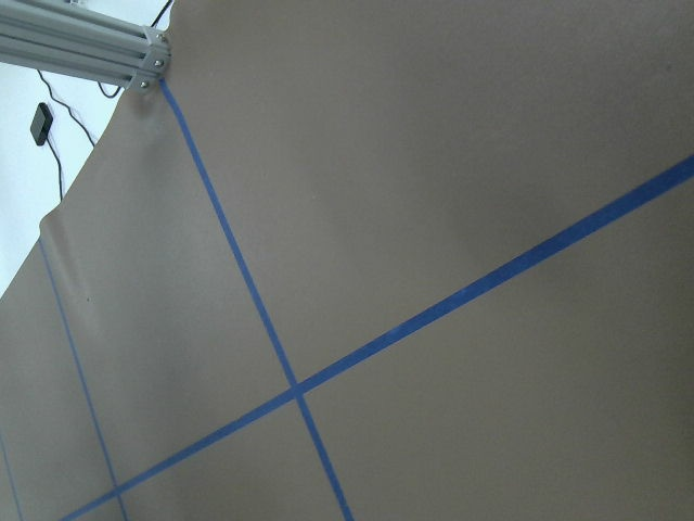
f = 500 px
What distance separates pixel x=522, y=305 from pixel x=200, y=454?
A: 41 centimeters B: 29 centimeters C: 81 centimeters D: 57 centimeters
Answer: A
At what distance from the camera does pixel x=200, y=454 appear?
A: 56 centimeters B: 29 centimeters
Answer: A
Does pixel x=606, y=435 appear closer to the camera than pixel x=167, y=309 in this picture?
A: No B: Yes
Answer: B
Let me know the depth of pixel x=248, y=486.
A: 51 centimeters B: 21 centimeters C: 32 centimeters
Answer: A
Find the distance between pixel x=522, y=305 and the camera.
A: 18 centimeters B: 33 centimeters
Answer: B
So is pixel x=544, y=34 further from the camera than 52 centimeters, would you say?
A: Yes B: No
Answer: B
